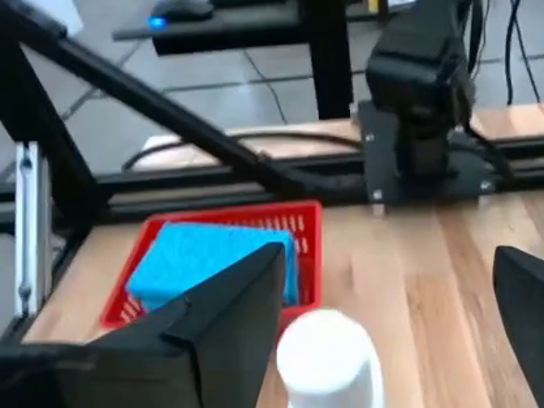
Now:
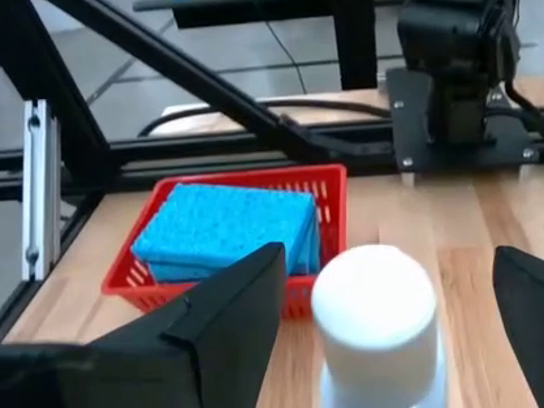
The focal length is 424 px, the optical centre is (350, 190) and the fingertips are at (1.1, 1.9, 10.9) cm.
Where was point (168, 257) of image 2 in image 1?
[160, 293]
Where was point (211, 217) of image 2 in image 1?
[198, 254]
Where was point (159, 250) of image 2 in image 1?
[151, 287]
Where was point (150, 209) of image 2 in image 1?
[140, 247]
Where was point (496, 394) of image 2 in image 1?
out of view
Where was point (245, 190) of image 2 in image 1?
[228, 228]
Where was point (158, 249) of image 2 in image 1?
[150, 286]
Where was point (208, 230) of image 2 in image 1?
[196, 266]
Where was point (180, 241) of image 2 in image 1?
[171, 278]
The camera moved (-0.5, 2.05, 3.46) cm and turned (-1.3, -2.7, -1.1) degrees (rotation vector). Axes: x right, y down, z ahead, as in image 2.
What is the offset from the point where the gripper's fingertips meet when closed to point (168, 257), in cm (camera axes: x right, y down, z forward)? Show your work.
Match in image 1: (160, 293)
Lens distortion: small
Without the rotation = (160, 293) rotated by (1.3, 2.7, 1.1) degrees = (183, 278)
Parallax in y = 278 - 257 = 21 px
Pixels from centre = 278 - 190 = 88 px
Depth = (focal length × move down - pixels from centre × move ahead) / parallax = (424 × 2.05 - 88 × 3.46) / 21 = (869.2 - 304.48) / 21 = 564.72 / 21 = 26.9 cm
Right of the camera = (x - centre x) × depth / focal length = (168 - 350) × 26.9 / 424 = -11.5 cm
Down from the camera = (y - centre y) × depth / focal length = (257 - 190) × 26.9 / 424 = 4.3 cm
Offset = (right, down, depth) - fingertips = (-11.5, 4.3, 26.9) - (1.1, 1.9, 10.9) = (-12.6, 2.4, 16.0) cm
Between the fingers? no
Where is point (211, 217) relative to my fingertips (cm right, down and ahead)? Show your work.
Match in image 1: (198, 254)
Lens distortion: small
Without the rotation = (198, 254) rotated by (1.3, 2.7, 1.1) degrees = (220, 241)
Parallax in y = 241 - 217 = 24 px
Pixels from centre = 241 - 190 = 51 px
Depth = (focal length × move down - pixels from centre × move ahead) / parallax = (424 × 2.05 - 51 × 3.46) / 24 = (869.2 - 176.46) / 24 = 692.74 / 24 = 28.9 cm
Right of the camera = (x - centre x) × depth / focal length = (211 - 350) × 28.9 / 424 = -9.5 cm
Down from the camera = (y - centre y) × depth / focal length = (217 - 190) × 28.9 / 424 = 1.8 cm
Offset = (right, down, depth) - fingertips = (-9.5, 1.8, 28.9) - (1.1, 1.9, 10.9) = (-10.6, -0.1, 18.0) cm
Between the fingers? no
